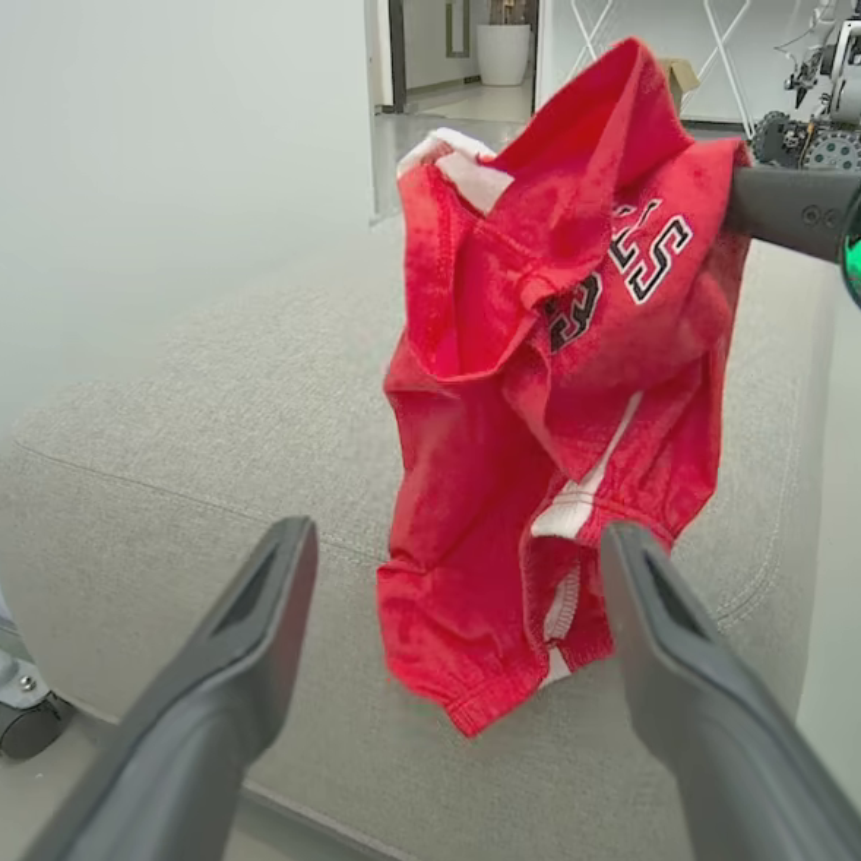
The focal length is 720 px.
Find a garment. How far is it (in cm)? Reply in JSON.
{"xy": [570, 246], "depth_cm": 23.0}
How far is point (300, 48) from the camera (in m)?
1.067
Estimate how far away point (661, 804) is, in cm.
35.3
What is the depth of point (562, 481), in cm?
26.4
